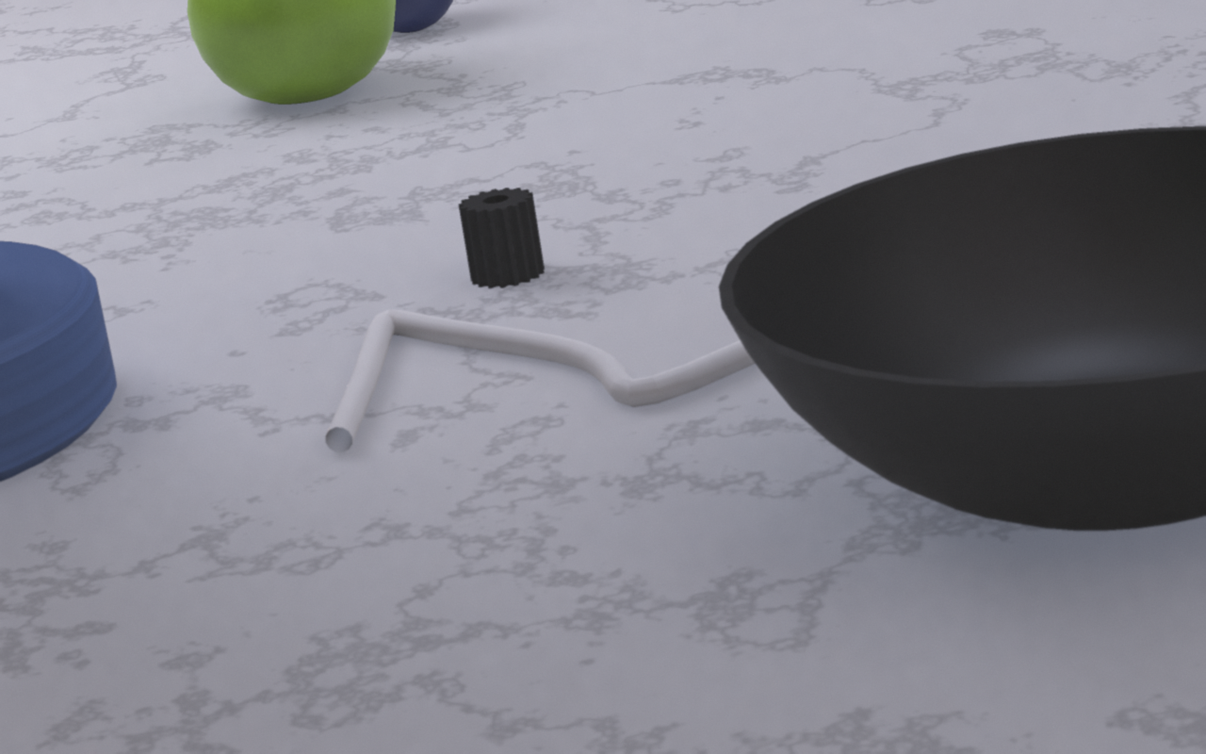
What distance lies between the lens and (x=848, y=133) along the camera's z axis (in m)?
1.03

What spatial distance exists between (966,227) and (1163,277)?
1.92 inches

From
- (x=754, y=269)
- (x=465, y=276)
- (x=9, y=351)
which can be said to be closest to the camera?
(x=754, y=269)

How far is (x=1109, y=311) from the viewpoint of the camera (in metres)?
0.80

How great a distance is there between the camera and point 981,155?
2.653 feet

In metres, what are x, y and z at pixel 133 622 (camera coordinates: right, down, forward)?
(-0.106, 0.055, 0.745)

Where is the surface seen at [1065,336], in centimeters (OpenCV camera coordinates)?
(11.1, -1.0, 79.7)

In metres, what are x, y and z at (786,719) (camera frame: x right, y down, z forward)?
(0.036, 0.067, 0.652)

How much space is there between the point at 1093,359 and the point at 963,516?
0.256ft

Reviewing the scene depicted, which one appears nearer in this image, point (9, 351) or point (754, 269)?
point (754, 269)

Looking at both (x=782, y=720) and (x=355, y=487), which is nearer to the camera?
(x=782, y=720)

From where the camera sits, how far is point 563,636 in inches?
27.72

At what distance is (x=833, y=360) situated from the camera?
770 millimetres

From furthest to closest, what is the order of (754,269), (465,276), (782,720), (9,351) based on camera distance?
(465,276) > (9,351) > (754,269) > (782,720)

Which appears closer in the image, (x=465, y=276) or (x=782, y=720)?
(x=782, y=720)

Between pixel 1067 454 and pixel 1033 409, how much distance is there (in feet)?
0.05

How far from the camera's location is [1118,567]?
2.285 ft

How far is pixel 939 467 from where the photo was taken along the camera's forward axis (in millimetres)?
688

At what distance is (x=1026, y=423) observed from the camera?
0.66 meters

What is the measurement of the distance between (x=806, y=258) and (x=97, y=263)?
1.006 ft

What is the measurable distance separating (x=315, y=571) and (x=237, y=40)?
0.40 m

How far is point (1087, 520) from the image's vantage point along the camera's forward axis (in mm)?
698

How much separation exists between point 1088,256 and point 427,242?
0.808ft
